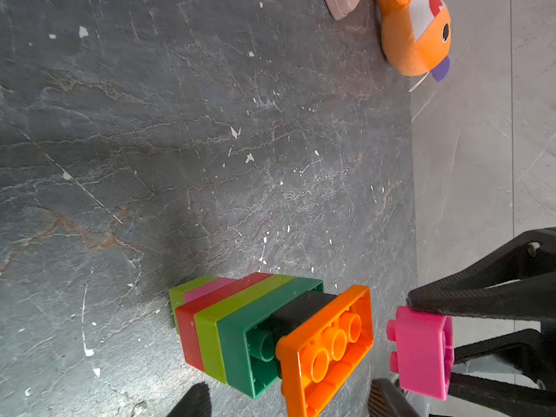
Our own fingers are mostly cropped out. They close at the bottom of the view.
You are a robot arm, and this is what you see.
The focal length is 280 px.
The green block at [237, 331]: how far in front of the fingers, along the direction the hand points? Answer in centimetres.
Roughly 2.8 cm ahead of the tips.
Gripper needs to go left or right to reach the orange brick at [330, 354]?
From what I can see, right.
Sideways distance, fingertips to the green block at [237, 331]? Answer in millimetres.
It's 23 mm left.
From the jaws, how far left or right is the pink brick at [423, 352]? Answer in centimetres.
That's 5.7 cm right.
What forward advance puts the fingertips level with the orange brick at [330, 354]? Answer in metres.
Estimated 0.023 m.
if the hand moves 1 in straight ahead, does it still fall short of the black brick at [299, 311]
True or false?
True
